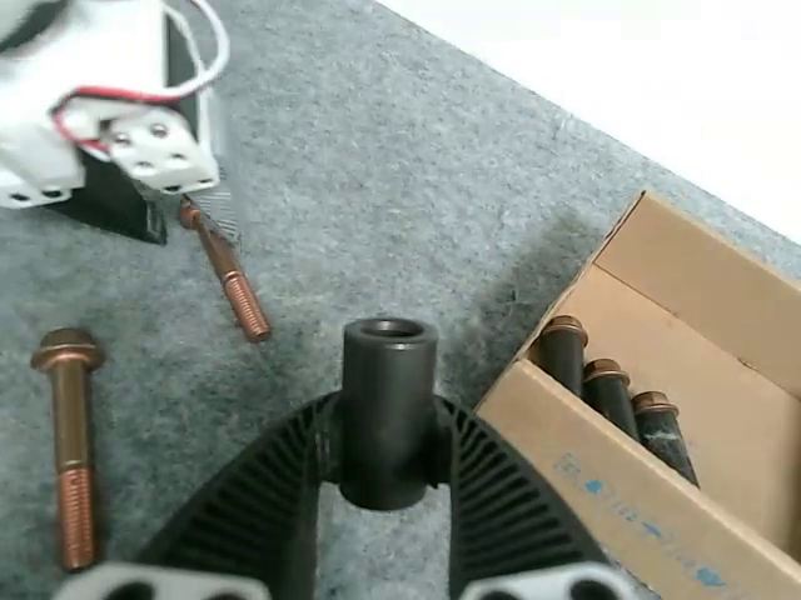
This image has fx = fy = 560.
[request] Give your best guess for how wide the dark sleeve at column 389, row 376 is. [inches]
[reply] Around 0.8in across.
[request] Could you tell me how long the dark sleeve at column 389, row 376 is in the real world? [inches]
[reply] Approximately 1.6in.
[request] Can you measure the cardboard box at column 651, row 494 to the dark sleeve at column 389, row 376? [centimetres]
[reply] That's roughly 10.4cm.
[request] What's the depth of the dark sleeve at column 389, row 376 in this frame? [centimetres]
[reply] I'd say 11.3cm.
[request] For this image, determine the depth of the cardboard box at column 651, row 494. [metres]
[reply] Roughly 0.170m.
